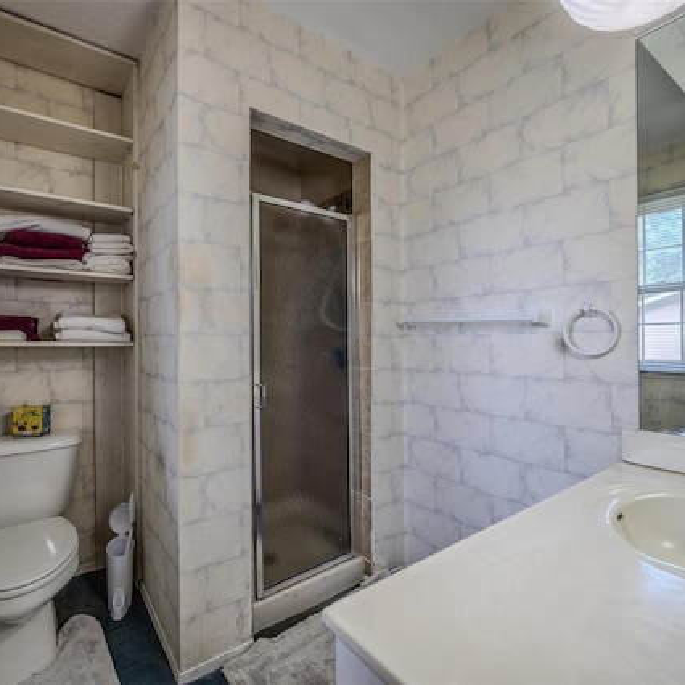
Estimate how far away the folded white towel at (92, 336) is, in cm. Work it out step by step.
Opposite edges: (54, 335), (130, 336)
Physical span ≈ 35.6 cm
Span in pixels = √((130 − 54)² + (336 − 335)²) = 76 px
Focal length ≈ 400 px
Depth = focal length × physical span ÷ span in pixels = 400 × 35.6 ÷ 76 = 187.4 cm
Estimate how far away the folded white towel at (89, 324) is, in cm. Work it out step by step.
Opposite edges: (52, 321), (126, 325)
Physical span ≈ 34.5 cm
Span in pixels = √((126 − 52)² + (325 − 321)²) = 74 px
Depth = focal length × physical span ÷ span in pixels = 400 × 34.5 ÷ 74 = 186.5 cm
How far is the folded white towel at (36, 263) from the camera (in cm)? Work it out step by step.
Opposite edges: (0, 260), (84, 265)
Physical span ≈ 37.8 cm
Span in pixels = √((84 − 0)² + (265 − 260)²) = 84 px
Depth = focal length × physical span ÷ span in pixels = 400 × 37.8 ÷ 84 = 180.0 cm
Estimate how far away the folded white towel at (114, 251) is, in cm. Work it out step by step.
Opposite edges: (89, 250), (134, 250)
Physical span ≈ 21.6 cm
Span in pixels = 134 − 89 = 45 px
Depth = focal length × physical span ÷ span in pixels = 400 × 21.6 ÷ 45 = 192.0 cm
